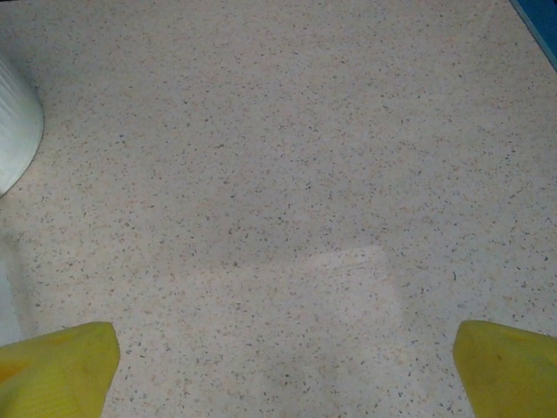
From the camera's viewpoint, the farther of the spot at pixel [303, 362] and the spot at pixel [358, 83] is the spot at pixel [358, 83].
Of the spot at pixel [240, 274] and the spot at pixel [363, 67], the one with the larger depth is the spot at pixel [363, 67].
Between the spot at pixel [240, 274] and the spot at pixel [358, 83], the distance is 0.254 m.
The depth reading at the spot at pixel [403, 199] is 0.326 m.
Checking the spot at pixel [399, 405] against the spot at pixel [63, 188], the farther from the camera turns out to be the spot at pixel [63, 188].
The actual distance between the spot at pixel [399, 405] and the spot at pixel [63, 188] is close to 0.359 m.
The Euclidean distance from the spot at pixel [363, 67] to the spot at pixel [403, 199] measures 0.176 m.
